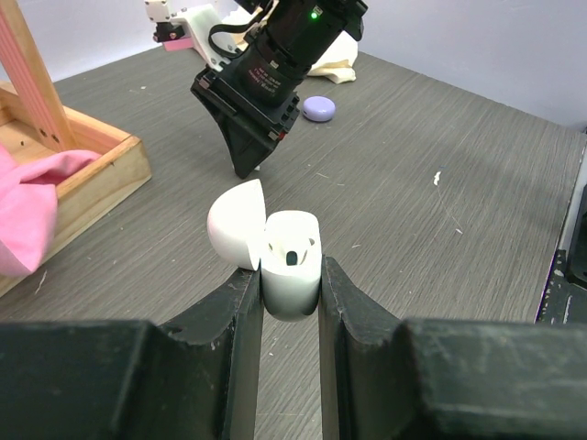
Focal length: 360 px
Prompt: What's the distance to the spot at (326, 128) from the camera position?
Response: Its depth is about 51.9 cm.

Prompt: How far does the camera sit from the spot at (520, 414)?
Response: Its depth is about 2.9 cm.

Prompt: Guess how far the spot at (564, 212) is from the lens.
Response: Approximately 43.6 cm.

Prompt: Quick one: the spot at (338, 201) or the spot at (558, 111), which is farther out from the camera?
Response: I'd go with the spot at (558, 111).

